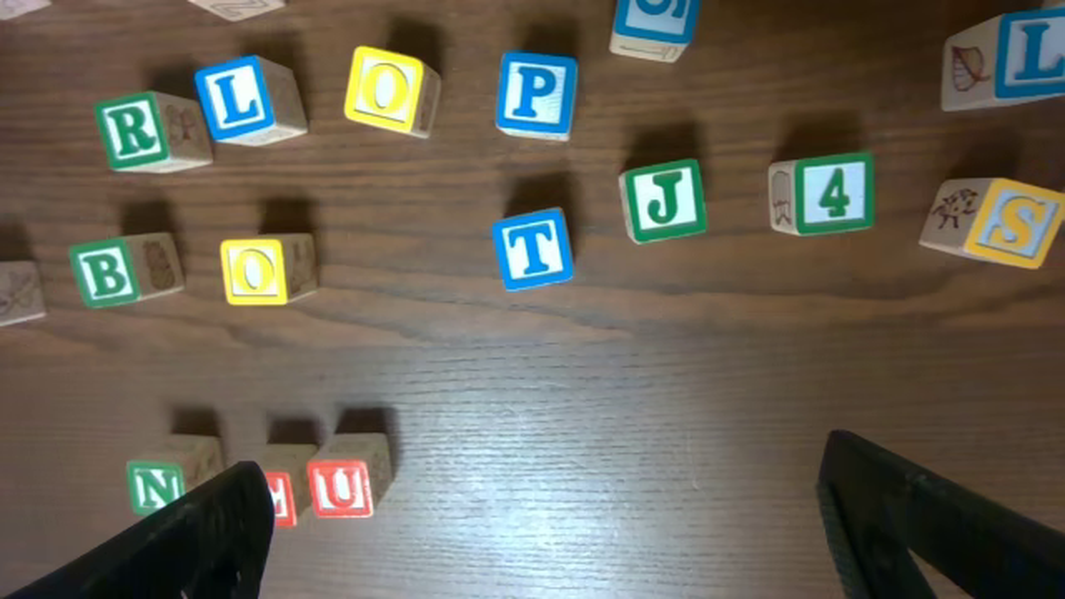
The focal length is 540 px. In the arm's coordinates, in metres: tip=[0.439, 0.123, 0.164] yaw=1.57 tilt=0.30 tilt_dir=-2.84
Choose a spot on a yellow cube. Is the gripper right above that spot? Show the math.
Yellow cube: at (393, 85)
Spot straight below the gripper: (561, 320)
Gap right in the picture ≈ -0.069 m
Gap up in the picture ≈ 0.103 m
Picture right, in the arm's axes = (cos(yaw), sin(yaw)) = (cos(1.57), sin(1.57)) = (0.001, 1.000)
Picture up, in the arm's axes = (-sin(yaw), cos(yaw)) = (-1.000, 0.001)
Move = gap right × picture right + gap up × picture up = -0.069 × (0.001, 1.000) + 0.103 × (-1.000, 0.001) = (-0.103, -0.069) m
Goal = tip + move = (0.439, 0.123) + (-0.103, -0.069) = (0.336, 0.054) m
Length of the move = √((-0.103)² + (-0.069)²) = 0.124 m
Lined up (within 0.02 m)? 0.124 ≥ 0.02, so no
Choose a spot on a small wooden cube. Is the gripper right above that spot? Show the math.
Small wooden cube: at (127, 267)
Spot straight below the gripper: (561, 320)
Gap right in the picture ≈ -0.200 m
Gap up in the picture ≈ 0.027 m
Picture right, in the arm's axes = (cos(yaw), sin(yaw)) = (cos(1.57), sin(1.57)) = (0.001, 1.000)
Picture up, in the arm's axes = (-sin(yaw), cos(yaw)) = (-1.000, 0.001)
Move = gap right × picture right + gap up × picture up = -0.200 × (0.001, 1.000) + 0.027 × (-1.000, 0.001) = (-0.027, -0.200) m
Goal = tip + move = (0.439, 0.123) + (-0.027, -0.200) = (0.412, -0.077) m
Length of the move = √((-0.027)² + (-0.200)²) = 0.202 m
Lined up (within 0.02 m)? 0.202 ≥ 0.02, so no
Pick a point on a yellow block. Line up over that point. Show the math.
Yellow block: at (1019, 218)
Spot straight below the gripper: (561, 320)
Gap right in the picture ≈ 0.178 m
Gap up in the picture ≈ 0.049 m
Picture right, in the arm's axes = (cos(yaw), sin(yaw)) = (cos(1.57), sin(1.57)) = (0.001, 1.000)
Picture up, in the arm's axes = (-sin(yaw), cos(yaw)) = (-1.000, 0.001)
Move = gap right × picture right + gap up × picture up = 0.178 × (0.001, 1.000) + 0.049 × (-1.000, 0.001) = (-0.049, 0.178) m
Goal = tip + move = (0.439, 0.123) + (-0.049, 0.178) = (0.390, 0.301) m
Length of the move = √((-0.049)² + 0.178²) = 0.185 m
Lined up before the move (within 0.02 m)? 0.185 ≥ 0.02, so no
